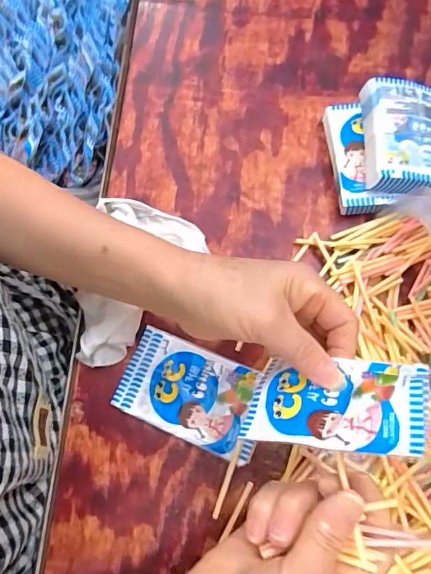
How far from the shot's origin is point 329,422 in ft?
0.863

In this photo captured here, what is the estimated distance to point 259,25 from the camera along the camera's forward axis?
484 mm

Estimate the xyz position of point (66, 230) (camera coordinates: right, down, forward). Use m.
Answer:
(-0.099, -0.037, 0.305)

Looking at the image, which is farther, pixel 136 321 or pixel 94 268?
pixel 136 321

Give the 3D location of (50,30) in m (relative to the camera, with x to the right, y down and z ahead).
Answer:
(-0.201, -0.312, 0.555)

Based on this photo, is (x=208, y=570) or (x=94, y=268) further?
(x=94, y=268)

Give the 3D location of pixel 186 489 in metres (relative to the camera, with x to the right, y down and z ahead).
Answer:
(-0.022, 0.153, 0.354)

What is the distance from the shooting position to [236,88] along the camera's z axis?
46.4 cm

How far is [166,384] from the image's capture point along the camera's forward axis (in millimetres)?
369

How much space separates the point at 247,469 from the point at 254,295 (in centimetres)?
16.0

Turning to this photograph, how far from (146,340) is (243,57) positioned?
309 millimetres

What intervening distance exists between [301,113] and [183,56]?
138mm

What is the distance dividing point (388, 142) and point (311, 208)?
85 mm

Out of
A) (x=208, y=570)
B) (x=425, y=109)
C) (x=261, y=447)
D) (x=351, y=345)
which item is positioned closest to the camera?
(x=208, y=570)

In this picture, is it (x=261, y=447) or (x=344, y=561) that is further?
(x=261, y=447)

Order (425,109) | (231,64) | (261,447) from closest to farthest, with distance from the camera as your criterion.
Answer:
(261,447) < (425,109) < (231,64)

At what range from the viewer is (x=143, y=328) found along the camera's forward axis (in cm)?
38.7

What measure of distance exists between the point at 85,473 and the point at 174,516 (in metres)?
0.076

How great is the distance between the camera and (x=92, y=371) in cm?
38.1

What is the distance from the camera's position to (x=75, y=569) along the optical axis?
1.116ft

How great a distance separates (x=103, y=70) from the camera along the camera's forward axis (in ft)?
1.754

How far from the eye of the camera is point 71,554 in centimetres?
34.3

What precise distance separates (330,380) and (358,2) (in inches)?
17.13
